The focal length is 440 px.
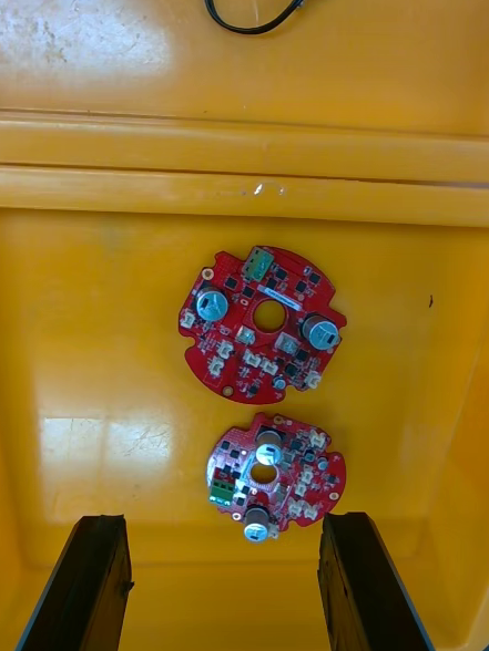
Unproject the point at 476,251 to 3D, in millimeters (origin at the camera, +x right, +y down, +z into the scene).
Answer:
(132, -42, 251)

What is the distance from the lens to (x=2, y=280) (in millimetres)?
232

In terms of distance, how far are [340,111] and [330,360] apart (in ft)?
0.455

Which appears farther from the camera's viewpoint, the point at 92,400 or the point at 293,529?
the point at 293,529

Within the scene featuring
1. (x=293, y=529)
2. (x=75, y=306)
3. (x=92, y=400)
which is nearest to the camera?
(x=75, y=306)

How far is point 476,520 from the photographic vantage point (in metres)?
0.280

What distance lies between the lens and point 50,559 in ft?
1.041

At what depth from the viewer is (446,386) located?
0.286 metres

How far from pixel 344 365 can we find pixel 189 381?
9.6 centimetres

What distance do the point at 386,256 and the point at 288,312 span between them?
0.063m

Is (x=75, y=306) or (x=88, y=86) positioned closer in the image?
(x=88, y=86)

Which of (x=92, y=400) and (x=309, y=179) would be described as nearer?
(x=309, y=179)

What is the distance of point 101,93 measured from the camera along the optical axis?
20.2cm

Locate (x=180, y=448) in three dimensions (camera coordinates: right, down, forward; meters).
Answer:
(-0.042, 0.082, 0.286)

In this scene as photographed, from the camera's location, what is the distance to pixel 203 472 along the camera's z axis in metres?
0.295

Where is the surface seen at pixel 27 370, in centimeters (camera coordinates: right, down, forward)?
(-13.0, 2.7, 25.4)

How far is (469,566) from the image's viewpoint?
28.5 cm

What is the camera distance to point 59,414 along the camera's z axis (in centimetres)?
26.8

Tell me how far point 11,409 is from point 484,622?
1.082 ft

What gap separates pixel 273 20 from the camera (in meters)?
0.196

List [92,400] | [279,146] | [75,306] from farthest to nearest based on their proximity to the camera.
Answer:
[92,400] > [75,306] > [279,146]

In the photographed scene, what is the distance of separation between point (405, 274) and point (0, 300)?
22.9 cm

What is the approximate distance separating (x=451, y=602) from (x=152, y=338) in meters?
0.273
